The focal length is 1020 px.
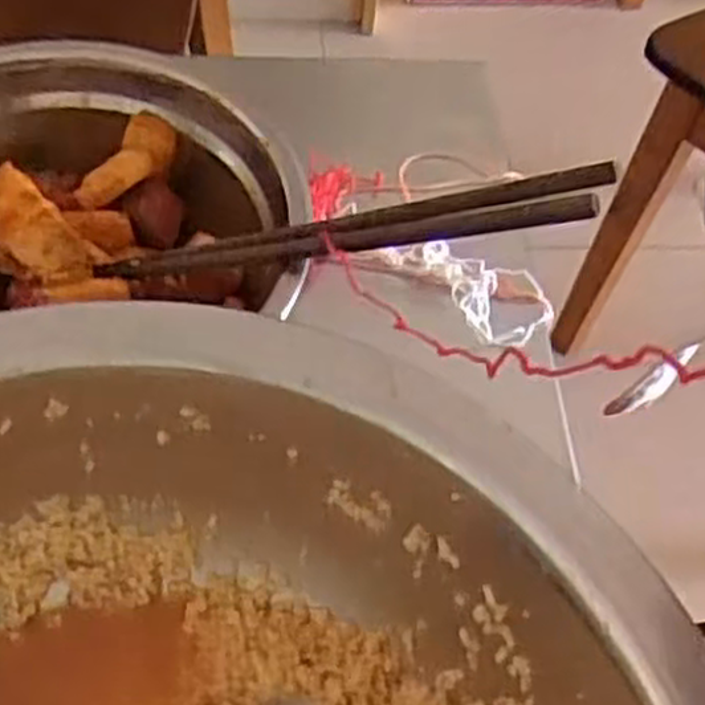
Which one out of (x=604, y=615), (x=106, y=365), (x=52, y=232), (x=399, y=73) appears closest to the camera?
(x=604, y=615)

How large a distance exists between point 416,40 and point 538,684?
131.7 cm

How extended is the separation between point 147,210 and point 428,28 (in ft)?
3.75

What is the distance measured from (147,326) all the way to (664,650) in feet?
0.58

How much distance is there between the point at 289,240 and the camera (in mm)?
380

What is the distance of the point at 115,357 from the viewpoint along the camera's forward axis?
1.044 ft

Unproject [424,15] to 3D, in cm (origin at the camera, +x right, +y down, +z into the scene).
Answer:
(10.1, -47.9, 147.3)

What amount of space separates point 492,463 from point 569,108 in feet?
4.57

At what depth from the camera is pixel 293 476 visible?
0.34 meters

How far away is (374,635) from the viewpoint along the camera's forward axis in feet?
1.14

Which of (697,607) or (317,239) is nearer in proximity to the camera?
(317,239)

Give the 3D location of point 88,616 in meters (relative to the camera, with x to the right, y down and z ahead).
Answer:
(-0.093, 0.093, 0.353)

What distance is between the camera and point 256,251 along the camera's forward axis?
1.265 ft

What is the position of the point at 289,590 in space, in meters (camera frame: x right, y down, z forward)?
(-0.022, 0.084, 0.360)

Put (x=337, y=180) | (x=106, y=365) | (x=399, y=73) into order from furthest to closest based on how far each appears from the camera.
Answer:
1. (x=399, y=73)
2. (x=337, y=180)
3. (x=106, y=365)

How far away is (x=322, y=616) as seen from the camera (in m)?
0.35

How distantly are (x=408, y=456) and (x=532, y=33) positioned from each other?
1.34 m

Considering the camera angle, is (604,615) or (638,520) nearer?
(604,615)

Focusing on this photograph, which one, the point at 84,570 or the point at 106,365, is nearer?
the point at 106,365

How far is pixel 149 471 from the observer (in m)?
0.34

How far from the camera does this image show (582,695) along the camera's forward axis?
0.29 metres

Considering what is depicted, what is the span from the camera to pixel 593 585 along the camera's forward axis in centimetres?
28.7

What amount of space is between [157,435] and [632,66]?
4.674 feet
